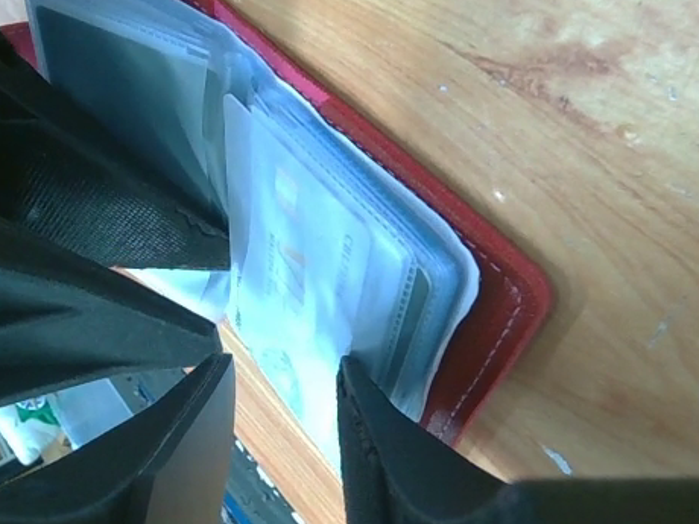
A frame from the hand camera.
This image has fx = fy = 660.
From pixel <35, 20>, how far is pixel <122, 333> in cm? 8.4
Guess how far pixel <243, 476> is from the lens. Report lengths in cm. 28.9
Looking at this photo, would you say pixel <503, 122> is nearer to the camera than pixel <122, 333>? Yes.
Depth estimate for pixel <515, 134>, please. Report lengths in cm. 10.3
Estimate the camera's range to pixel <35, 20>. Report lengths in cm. 16.4
